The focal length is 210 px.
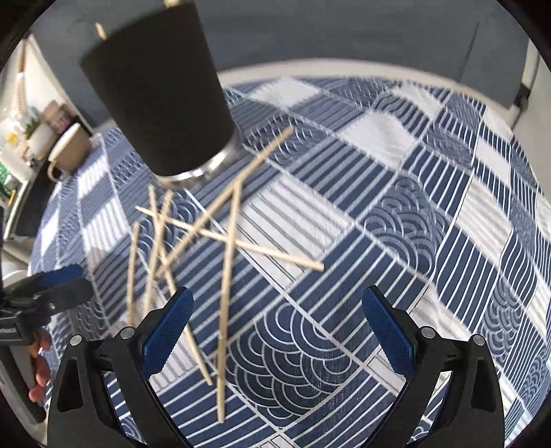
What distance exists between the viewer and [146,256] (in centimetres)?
16.8

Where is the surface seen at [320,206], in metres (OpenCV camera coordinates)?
(0.036, -0.019, 0.167)

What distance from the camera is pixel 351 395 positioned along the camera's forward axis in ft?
0.334

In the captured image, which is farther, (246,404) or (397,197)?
(397,197)

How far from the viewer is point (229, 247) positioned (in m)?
0.156

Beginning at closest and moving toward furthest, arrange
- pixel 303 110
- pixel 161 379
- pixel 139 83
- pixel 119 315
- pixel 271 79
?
pixel 139 83 → pixel 161 379 → pixel 119 315 → pixel 303 110 → pixel 271 79

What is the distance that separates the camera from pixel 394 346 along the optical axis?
69mm

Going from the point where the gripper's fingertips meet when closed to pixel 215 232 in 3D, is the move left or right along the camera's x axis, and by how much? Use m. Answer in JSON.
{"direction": "left", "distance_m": 0.049}

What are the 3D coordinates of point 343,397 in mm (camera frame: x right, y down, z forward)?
(45, 111, 102)

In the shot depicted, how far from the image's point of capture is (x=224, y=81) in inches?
12.14

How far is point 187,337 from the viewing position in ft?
0.434

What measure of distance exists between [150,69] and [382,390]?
0.268 metres

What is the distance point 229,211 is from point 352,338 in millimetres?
136

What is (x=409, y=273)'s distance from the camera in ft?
0.434

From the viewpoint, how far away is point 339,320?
0.128 meters

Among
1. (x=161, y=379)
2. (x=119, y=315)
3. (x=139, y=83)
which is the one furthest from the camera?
(x=119, y=315)

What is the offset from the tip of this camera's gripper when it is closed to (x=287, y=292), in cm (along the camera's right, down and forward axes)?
(0.7, 0.7, 1.2)

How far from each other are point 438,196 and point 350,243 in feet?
0.350

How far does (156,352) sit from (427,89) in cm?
45.0

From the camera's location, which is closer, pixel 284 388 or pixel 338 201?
pixel 284 388

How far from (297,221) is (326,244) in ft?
0.095

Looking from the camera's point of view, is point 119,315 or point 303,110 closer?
point 119,315

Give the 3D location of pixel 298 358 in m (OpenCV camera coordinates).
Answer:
(0.015, 0.085, 0.120)

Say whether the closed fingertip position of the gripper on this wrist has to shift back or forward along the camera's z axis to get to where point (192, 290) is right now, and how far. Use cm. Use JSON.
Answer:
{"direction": "forward", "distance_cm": 2.1}

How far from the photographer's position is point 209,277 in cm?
15.3

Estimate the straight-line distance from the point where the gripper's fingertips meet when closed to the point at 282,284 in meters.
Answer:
0.016

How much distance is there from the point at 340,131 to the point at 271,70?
0.219 metres
